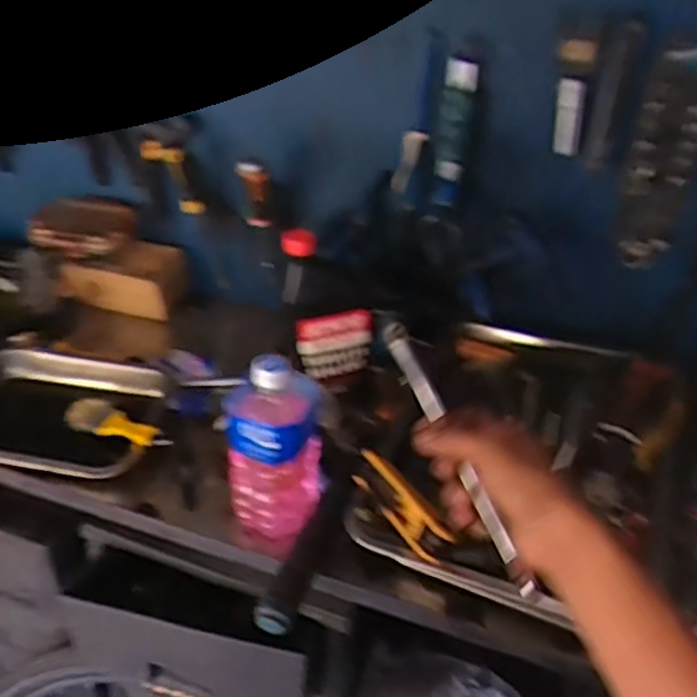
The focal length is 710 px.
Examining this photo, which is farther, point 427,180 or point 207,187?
point 207,187

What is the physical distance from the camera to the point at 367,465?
2.299 ft

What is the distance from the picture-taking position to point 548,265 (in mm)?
853

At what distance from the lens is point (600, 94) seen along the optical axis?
2.494 feet

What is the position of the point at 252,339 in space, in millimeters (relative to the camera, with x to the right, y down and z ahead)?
(-150, -15, 1113)

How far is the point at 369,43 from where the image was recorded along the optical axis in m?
0.851

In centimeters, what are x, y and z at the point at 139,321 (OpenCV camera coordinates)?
(-31.2, -4.0, 105.3)

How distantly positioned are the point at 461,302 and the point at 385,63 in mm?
306

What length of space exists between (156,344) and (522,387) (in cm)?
57.2

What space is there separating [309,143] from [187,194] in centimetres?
18.0

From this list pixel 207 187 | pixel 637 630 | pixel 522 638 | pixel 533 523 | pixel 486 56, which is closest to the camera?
pixel 637 630

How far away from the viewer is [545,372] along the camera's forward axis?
0.773 metres

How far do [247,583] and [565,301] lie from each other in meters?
0.509

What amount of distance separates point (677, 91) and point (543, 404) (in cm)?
34.7

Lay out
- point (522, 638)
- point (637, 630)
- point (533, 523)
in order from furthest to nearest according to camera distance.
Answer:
point (522, 638) > point (533, 523) > point (637, 630)

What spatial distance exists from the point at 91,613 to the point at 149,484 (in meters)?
0.186

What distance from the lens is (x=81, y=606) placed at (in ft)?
2.813

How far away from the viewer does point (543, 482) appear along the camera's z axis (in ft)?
1.563

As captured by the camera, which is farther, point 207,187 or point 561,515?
point 207,187

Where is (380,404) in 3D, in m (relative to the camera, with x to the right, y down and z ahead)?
(0.041, 0.072, 0.920)

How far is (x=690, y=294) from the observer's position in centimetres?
87.2

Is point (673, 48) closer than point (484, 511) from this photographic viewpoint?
No

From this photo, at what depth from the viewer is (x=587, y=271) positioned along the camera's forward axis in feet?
2.767
